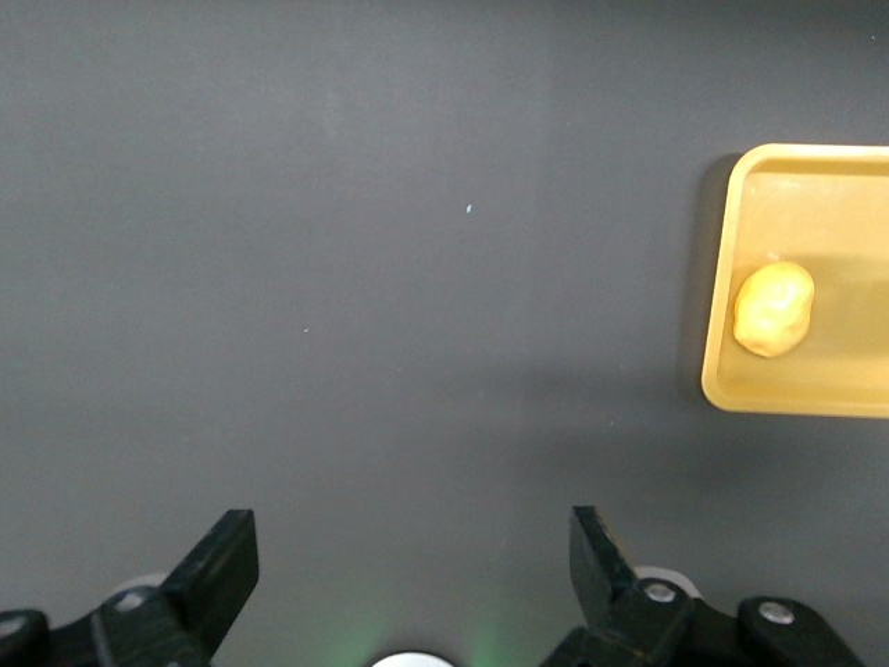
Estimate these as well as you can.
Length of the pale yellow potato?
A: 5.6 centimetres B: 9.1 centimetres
B
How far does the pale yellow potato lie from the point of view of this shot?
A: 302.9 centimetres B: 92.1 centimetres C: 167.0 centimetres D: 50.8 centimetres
D
